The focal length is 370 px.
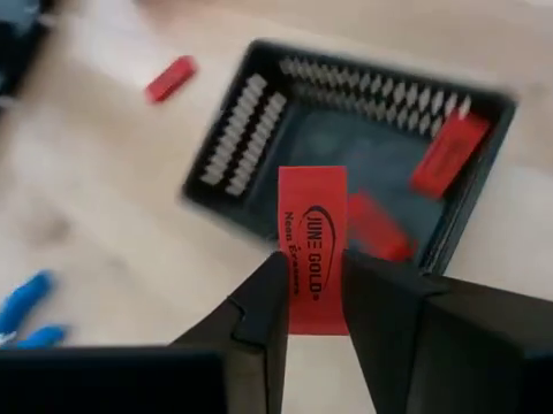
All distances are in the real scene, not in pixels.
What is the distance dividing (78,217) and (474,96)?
0.333 meters

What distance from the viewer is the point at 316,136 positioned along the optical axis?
25.9cm

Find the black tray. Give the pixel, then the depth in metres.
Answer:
(250, 115), 0.249 metres

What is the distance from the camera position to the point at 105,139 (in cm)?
35.7

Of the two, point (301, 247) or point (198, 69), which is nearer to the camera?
point (301, 247)

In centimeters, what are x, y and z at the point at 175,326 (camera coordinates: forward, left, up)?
(27.8, 7.4, -8.8)

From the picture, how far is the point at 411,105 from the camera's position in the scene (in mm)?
204

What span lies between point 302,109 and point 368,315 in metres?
0.210

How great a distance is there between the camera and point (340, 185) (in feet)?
0.359

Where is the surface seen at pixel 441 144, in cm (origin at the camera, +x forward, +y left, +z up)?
(20.2, -9.0, 3.4)

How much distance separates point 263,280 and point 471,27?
233mm

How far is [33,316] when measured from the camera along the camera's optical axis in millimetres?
347

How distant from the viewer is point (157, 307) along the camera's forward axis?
28.9 cm

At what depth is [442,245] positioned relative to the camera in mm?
164

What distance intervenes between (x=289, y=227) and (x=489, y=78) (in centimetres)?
18.6

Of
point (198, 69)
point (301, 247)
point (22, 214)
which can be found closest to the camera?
point (301, 247)

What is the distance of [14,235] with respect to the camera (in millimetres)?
386

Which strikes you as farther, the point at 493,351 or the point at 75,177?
the point at 75,177
